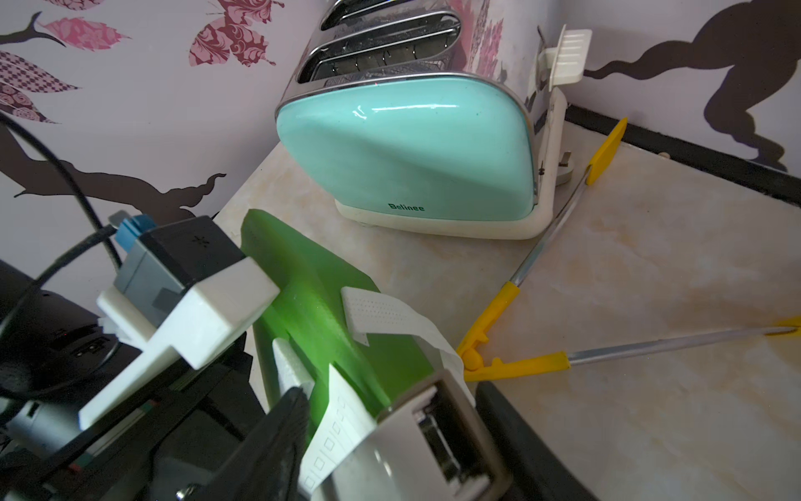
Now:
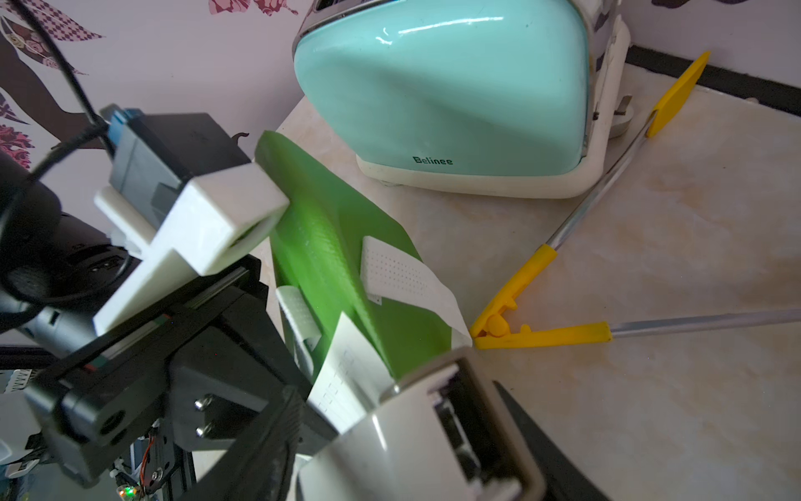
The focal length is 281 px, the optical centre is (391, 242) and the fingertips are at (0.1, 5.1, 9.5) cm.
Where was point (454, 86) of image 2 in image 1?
[422, 152]
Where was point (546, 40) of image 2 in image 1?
[493, 124]
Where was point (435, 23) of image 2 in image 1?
[403, 105]
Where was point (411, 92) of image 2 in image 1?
[385, 155]
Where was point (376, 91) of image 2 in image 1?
[353, 153]
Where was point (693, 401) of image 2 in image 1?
[642, 419]
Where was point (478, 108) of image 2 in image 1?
[443, 169]
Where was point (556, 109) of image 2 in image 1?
[507, 172]
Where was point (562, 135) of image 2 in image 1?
[516, 189]
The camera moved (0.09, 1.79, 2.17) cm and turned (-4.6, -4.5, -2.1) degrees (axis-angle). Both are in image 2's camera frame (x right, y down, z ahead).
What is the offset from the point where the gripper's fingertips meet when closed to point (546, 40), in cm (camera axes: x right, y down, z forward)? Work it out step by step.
In image 1: (493, 124)
Lens distortion: small
Without the rotation = (493, 124) rotated by (4.6, 4.5, 2.1) degrees = (528, 96)
Disparity in y = 96 − 40 = 56 px
Pixels from centre = 96 − 242 = -146 px
Depth = (focal length × move down − pixels from centre × move ahead) / disparity = (281 × 1.79 − (-146) × 2.17) / 56 = (502.99 − (-316.82)) / 56 = 819.81 / 56 = 14.6 cm
Right of the camera ≈ 8.1 cm
Down from the camera ≈ -9.8 cm
From the fingertips = (right, down, depth) − fingertips = (8.1, -9.8, 14.6) − (0.1, 5.1, 9.5) = (8.0, -14.9, 5.1) cm
If I closed now, would that point be between the fingertips? no
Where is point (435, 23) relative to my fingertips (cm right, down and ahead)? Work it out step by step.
In image 1: (403, 105)
Lens distortion: small
Without the rotation = (403, 105) rotated by (4.6, 4.5, 2.1) degrees = (432, 76)
Disparity in y = 76 − 23 = 53 px
Pixels from centre = 76 − 242 = -166 px
Depth = (focal length × move down − pixels from centre × move ahead) / disparity = (281 × 1.79 − (-166) × 2.17) / 53 = (502.99 − (-360.22)) / 53 = 863.21 / 53 = 16.3 cm
Right of the camera ≈ 2.6 cm
Down from the camera ≈ -11.9 cm
From the fingertips = (right, down, depth) − fingertips = (2.6, -11.9, 16.3) − (0.1, 5.1, 9.5) = (2.5, -17.0, 6.8) cm
If I closed now, would that point be between the fingertips? no
